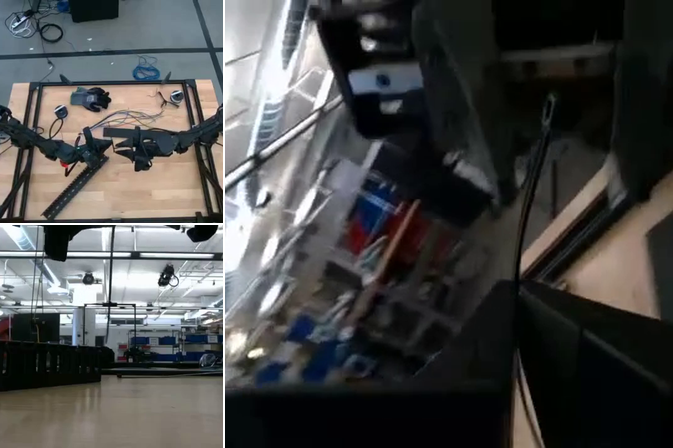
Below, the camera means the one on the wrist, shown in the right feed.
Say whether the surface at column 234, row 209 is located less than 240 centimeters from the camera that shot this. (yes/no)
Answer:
no
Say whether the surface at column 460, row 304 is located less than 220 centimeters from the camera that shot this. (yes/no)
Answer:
no
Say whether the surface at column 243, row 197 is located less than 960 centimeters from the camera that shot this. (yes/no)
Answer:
yes
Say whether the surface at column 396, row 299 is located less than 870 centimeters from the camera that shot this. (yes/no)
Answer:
yes
